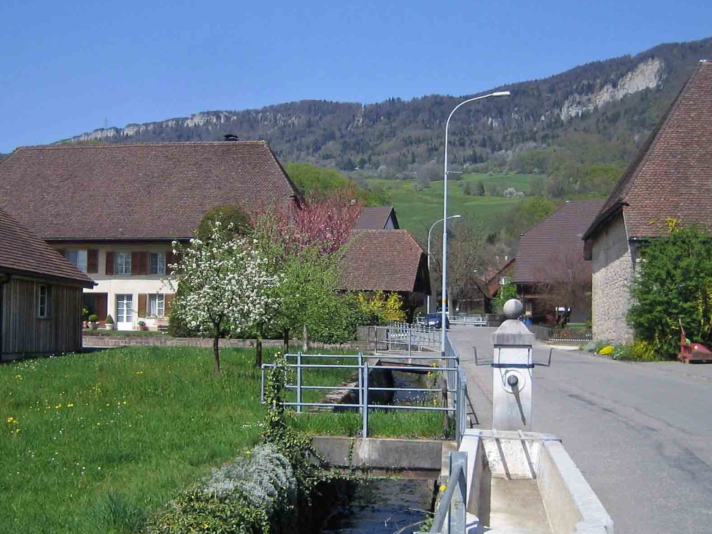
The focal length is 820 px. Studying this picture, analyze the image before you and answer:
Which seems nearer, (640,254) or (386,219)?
(640,254)

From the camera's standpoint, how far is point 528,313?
197ft

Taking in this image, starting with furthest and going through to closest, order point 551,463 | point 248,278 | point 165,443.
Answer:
1. point 248,278
2. point 165,443
3. point 551,463

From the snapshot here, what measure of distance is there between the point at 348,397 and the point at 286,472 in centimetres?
696

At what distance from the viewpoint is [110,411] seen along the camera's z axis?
11.7 m

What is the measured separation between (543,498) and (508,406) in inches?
48.5

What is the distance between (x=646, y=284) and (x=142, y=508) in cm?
2541

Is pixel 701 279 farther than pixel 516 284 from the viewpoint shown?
No

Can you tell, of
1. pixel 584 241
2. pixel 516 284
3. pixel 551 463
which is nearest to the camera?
pixel 551 463

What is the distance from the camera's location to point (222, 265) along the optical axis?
56.3 feet

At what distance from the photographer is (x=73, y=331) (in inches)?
1032

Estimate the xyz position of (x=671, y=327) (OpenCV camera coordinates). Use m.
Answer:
(10.89, 2.10, 28.52)

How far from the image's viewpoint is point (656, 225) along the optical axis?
1183 inches

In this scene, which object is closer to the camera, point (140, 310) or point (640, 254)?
point (640, 254)

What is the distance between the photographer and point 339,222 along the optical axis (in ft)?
134

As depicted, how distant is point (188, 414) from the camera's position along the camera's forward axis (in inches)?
462

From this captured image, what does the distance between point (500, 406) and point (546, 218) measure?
56.9 meters

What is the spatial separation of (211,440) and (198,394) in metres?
4.12

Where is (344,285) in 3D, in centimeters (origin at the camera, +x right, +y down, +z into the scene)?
(-57, 91, 4000)

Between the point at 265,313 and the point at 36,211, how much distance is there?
104ft

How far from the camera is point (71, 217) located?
44.0 meters

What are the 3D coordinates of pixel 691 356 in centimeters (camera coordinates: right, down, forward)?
(1103, 295, 2713)

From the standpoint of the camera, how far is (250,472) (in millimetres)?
7705
